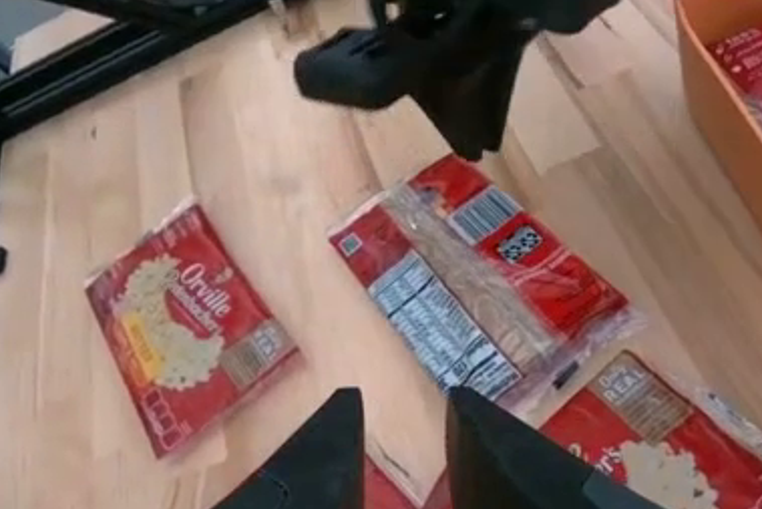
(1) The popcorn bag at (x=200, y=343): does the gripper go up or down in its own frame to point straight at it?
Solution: Down.
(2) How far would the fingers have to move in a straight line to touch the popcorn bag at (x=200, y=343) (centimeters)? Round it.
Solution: Around 32 cm.
